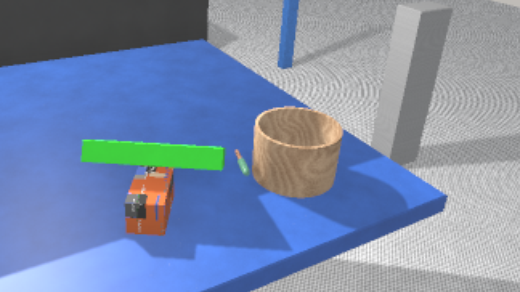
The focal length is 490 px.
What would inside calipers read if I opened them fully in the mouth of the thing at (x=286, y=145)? about 112 mm
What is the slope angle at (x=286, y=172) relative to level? about 89°
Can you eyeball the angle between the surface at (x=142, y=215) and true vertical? about 0°
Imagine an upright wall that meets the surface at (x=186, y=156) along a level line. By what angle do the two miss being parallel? about 30°
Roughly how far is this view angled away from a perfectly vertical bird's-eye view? about 60°
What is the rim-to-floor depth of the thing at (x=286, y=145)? about 76 mm
